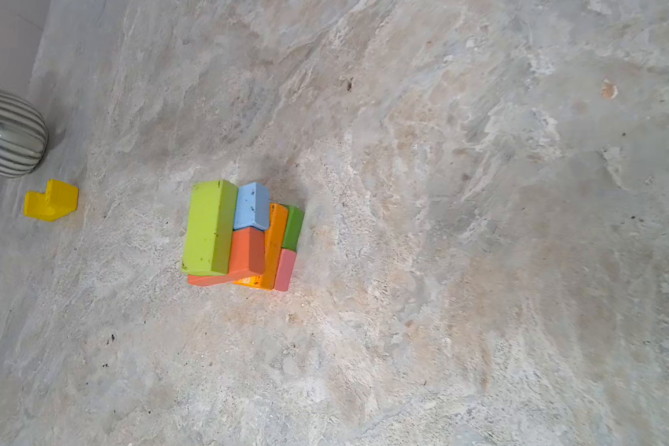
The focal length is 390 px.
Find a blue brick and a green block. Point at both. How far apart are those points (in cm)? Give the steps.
Blue brick: at (254, 196), depth ≈ 27.0 cm
Green block: at (215, 194), depth ≈ 26.5 cm
Difference across the image ≈ 2.5 cm
Depth difference = 27.0 − 26.5 = 0.5 cm
Distance = √(difference across the image² + depth difference²) = √(2.5² + 0.5²) = 2.5 cm
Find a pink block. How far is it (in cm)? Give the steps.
Location: (288, 256)
Opposite edges: (281, 290), (289, 250)
Span in the image = √((289 − 281)² + (290 − 250)²) = 41 px
Real span ≈ 2.9 cm
Distance = focal length × real span / span in the image = 390 × 2.9 / 41 = 27.6 cm
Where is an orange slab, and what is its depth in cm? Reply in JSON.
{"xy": [246, 251], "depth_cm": 26.4}
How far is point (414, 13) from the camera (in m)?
0.289
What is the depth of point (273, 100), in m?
0.343
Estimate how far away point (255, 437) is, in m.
0.289
